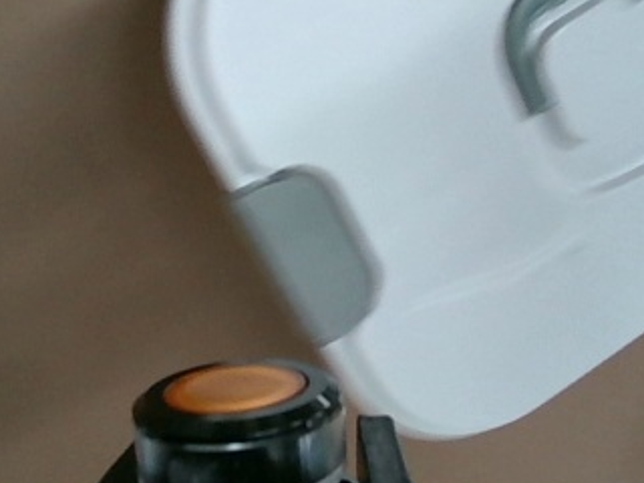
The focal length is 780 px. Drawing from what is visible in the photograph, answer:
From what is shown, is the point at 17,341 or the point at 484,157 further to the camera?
the point at 17,341

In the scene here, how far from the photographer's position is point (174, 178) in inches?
16.03

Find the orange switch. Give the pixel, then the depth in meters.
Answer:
[236,427], 0.125 meters

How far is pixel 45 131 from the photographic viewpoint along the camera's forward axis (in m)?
0.38

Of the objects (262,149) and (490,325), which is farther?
(490,325)

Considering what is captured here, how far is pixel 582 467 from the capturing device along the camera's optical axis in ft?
1.86

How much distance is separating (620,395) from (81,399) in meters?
0.36

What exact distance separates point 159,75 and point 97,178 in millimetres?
61

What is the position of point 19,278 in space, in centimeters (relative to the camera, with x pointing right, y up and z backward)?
(-15.3, -1.8, -39.5)

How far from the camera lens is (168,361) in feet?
1.43

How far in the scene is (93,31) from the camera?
1.219ft

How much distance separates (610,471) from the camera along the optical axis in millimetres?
576

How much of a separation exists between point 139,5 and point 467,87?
183mm

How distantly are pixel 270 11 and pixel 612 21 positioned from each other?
136 mm

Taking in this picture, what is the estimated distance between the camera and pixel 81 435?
0.43 metres

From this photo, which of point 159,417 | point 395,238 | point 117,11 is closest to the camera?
point 159,417

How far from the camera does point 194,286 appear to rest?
42.8 cm

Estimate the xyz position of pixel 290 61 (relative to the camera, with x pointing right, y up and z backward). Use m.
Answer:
(-0.010, 0.060, -0.254)
